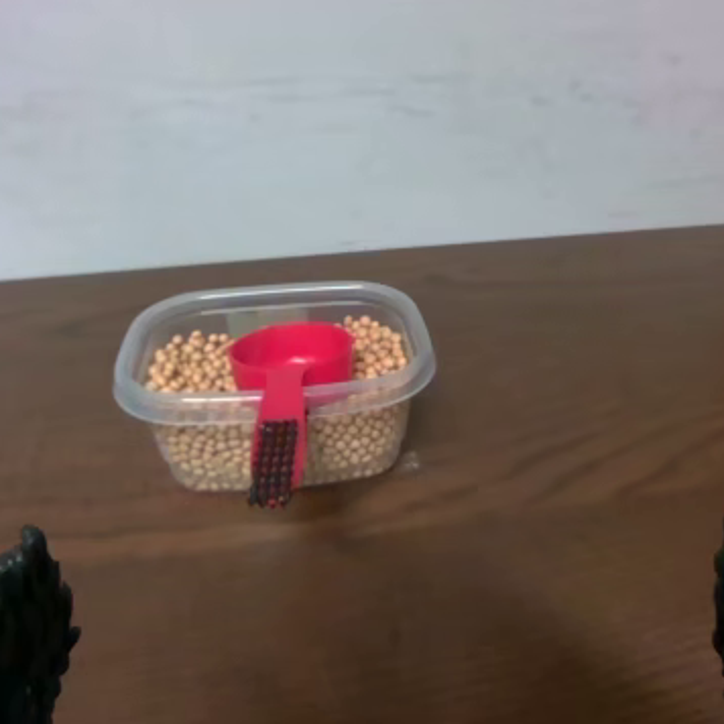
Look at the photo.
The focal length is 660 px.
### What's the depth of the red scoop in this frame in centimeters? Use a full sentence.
Relative to the camera, the red scoop sits at a depth of 36.4 centimeters.

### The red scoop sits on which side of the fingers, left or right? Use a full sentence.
Horizontally, the red scoop is offset from the gripper to the left.

